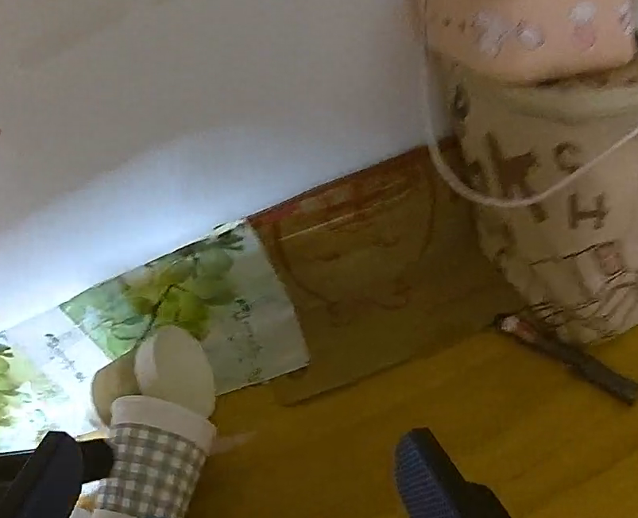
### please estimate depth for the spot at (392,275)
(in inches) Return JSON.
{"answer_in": 15}

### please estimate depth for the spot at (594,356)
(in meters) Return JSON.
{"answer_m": 0.27}

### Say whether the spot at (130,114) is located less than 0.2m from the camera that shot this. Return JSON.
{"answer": false}

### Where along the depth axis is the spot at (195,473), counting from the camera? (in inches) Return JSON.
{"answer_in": 11}

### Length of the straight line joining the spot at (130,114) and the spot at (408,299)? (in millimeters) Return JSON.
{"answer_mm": 234}

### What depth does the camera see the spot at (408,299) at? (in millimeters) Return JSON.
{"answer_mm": 365}

